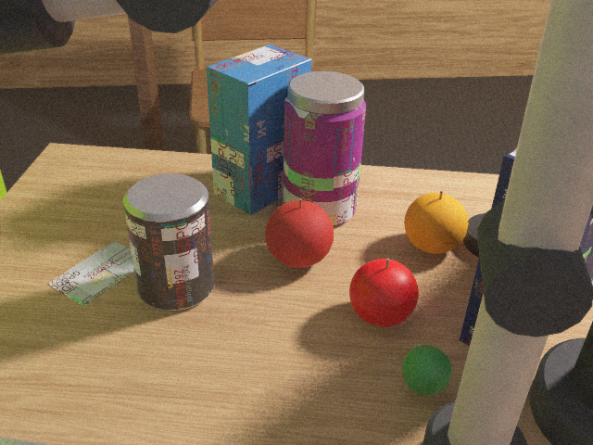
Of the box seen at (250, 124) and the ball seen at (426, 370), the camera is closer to the ball.
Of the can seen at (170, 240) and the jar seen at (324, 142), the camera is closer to the can.
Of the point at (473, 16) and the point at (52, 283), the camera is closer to the point at (52, 283).
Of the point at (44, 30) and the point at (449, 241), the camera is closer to the point at (44, 30).
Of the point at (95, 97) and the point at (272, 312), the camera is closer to the point at (272, 312).
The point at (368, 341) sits 57.4 cm from the camera.
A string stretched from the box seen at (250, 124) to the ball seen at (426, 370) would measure 30.9 cm.
